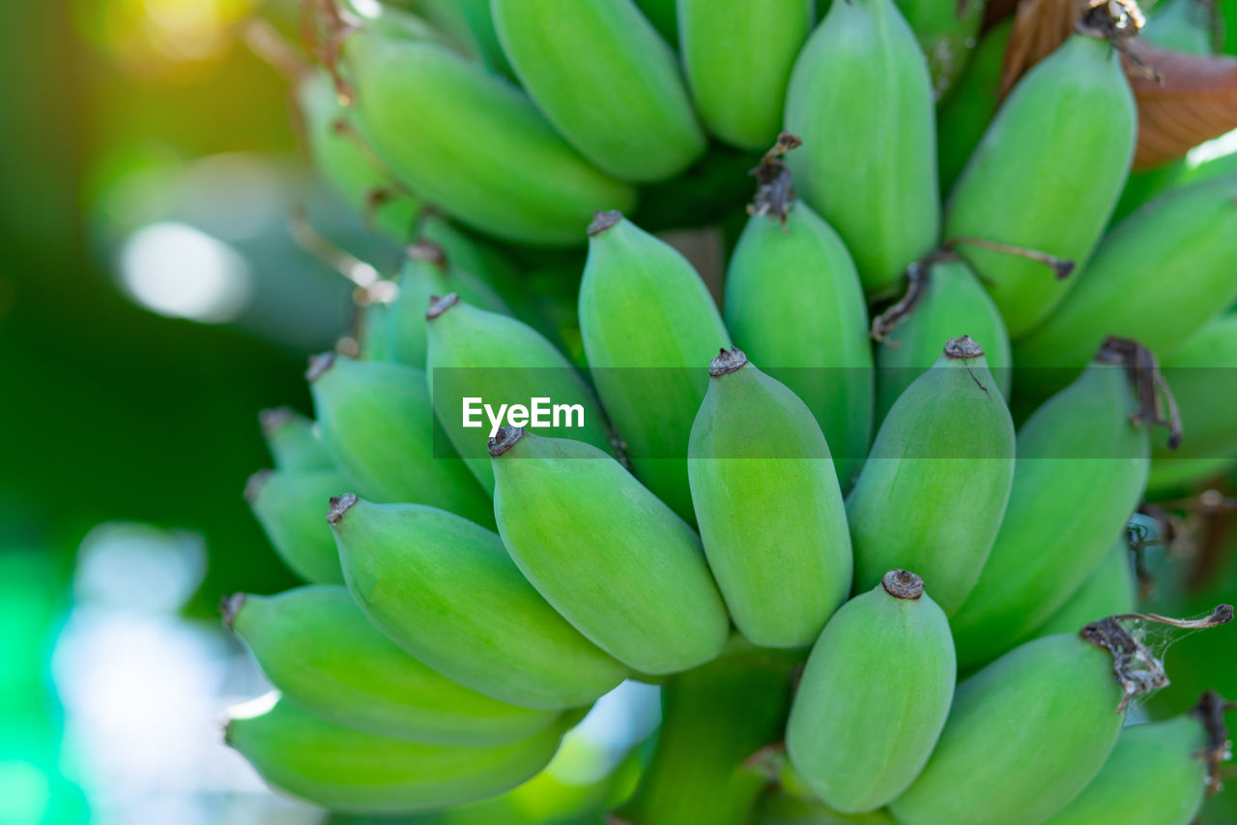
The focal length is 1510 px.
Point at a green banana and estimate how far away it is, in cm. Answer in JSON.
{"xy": [804, 313], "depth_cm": 40.3}
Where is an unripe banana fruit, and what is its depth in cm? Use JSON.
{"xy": [378, 763], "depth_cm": 42.6}
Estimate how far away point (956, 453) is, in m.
0.37
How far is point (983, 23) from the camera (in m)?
0.46
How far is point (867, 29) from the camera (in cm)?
40.8
